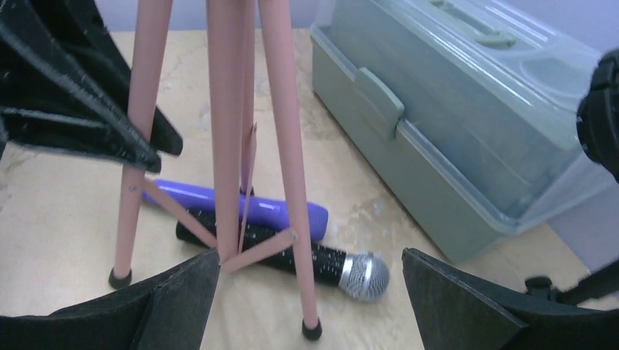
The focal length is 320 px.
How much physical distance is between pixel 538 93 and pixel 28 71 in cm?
35.0

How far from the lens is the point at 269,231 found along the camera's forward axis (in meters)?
0.355

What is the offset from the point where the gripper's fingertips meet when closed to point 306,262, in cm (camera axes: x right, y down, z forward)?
(-0.4, 2.4, 8.1)

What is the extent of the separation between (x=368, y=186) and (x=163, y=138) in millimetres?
317

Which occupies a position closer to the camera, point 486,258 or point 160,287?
point 160,287

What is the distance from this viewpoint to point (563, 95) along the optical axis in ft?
0.863

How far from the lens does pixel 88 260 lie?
337mm

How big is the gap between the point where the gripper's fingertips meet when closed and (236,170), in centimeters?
5.9

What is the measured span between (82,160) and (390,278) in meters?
0.429

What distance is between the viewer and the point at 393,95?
369mm

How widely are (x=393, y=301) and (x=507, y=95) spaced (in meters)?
0.238

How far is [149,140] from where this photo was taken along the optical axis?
0.610 feet

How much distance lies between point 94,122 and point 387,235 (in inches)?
13.19

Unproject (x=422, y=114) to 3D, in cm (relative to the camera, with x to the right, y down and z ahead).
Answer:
(12.4, -7.5, 36.5)

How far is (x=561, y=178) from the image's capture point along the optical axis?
0.265 m

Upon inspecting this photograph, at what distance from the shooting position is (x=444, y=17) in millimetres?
361

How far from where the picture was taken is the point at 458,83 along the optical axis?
0.317 meters

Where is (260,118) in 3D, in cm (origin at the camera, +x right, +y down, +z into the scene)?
(-9.1, -10.0, 52.6)

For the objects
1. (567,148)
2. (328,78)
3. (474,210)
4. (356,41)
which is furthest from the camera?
(328,78)

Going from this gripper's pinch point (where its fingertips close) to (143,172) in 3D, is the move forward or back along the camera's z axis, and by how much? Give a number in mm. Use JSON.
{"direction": "forward", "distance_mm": 66}

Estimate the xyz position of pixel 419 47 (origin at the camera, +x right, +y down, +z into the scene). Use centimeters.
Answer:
(11.5, -14.4, 34.7)

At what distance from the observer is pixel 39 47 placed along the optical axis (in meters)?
0.144

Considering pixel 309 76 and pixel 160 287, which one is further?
pixel 309 76

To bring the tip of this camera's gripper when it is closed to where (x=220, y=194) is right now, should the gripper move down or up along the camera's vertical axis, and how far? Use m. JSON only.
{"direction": "up", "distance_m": 0.028}

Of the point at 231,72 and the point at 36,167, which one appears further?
the point at 36,167

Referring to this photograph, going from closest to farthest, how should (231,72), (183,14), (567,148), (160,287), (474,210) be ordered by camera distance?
(160,287) → (231,72) → (567,148) → (474,210) → (183,14)
